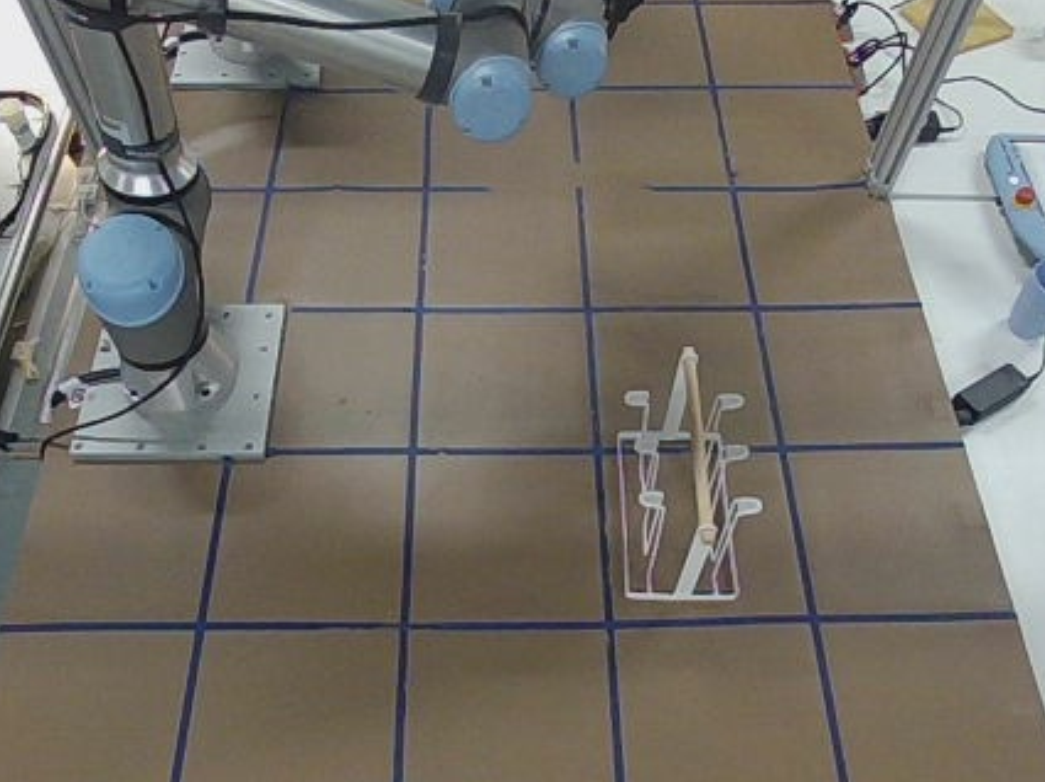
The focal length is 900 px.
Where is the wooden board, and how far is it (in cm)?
(989, 25), 172.3 cm
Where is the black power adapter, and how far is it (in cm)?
(967, 404), 127.4 cm
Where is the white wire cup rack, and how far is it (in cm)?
(679, 512), 113.2 cm
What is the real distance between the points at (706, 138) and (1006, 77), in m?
0.660
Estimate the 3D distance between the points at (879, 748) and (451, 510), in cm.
56.3
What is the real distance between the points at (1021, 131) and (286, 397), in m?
1.337
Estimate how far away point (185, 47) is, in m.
1.572
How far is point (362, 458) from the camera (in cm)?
118.1
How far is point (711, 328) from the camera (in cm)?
127.7
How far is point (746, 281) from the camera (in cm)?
132.4
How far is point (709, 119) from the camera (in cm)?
149.8
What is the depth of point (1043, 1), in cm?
176.6
